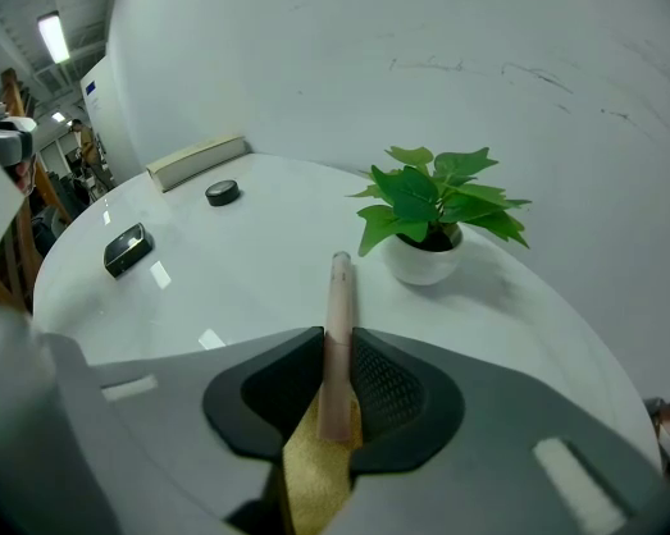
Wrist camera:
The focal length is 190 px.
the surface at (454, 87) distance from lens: 14.4 cm
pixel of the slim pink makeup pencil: (338, 300)
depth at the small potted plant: 10.1 cm
